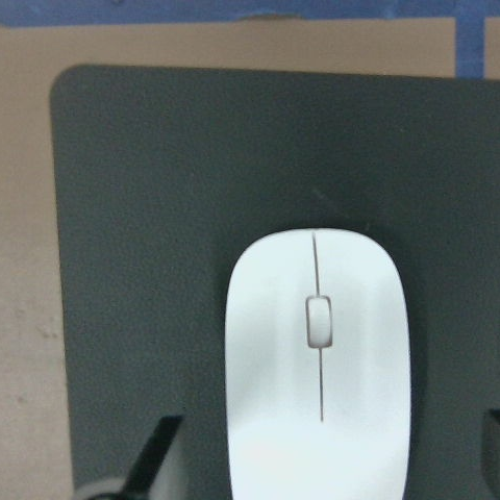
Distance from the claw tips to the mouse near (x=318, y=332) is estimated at 3.6 cm.
